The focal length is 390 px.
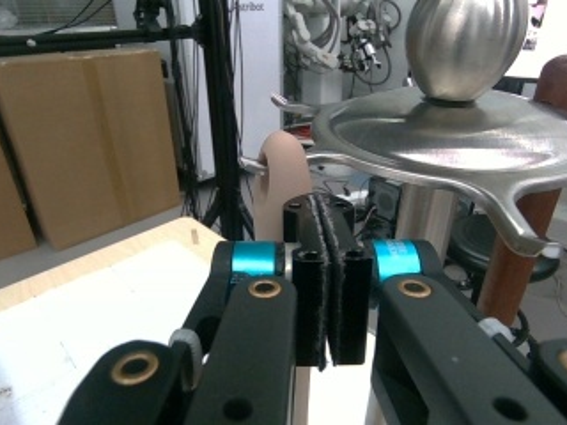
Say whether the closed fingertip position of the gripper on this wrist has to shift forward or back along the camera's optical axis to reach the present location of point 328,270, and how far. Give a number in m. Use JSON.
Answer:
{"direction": "back", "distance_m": 0.029}

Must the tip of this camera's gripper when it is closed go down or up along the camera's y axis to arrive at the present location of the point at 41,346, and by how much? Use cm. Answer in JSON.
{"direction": "down", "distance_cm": 18.3}

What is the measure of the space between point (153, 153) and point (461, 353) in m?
2.23

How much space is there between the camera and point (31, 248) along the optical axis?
6.270 ft

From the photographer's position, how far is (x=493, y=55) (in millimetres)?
106

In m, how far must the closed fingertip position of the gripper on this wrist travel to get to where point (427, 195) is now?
0.05

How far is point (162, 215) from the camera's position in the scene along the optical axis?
89.82 inches

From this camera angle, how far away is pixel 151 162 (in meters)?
2.13

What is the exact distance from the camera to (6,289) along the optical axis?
67.0 centimetres

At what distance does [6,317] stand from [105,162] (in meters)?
1.50

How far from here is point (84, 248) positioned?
1951 mm

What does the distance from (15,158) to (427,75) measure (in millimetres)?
2121

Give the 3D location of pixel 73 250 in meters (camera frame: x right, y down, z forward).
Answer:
(-1.068, 0.193, 1.923)

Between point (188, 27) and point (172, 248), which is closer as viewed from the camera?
point (172, 248)

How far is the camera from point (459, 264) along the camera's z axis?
112.4 centimetres

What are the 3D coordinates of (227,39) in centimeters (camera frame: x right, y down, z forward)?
(-20.5, -63.2, 139.7)

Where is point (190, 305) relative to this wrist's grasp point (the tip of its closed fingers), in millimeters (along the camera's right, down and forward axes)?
(-155, 140, 499)

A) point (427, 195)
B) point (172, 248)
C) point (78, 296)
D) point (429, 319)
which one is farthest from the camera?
point (172, 248)

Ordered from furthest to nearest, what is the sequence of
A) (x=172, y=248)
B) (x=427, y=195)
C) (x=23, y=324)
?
(x=172, y=248) → (x=23, y=324) → (x=427, y=195)

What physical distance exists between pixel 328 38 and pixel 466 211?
182.7cm

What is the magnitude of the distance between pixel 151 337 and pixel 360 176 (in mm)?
2331

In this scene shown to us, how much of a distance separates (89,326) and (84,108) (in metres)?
1.53

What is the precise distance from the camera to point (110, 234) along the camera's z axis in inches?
81.61

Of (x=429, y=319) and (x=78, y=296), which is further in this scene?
(x=78, y=296)

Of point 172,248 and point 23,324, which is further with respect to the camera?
point 172,248

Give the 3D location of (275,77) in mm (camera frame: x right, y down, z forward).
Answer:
(-57, -941, 2667)

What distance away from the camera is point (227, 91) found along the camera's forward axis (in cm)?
147.7
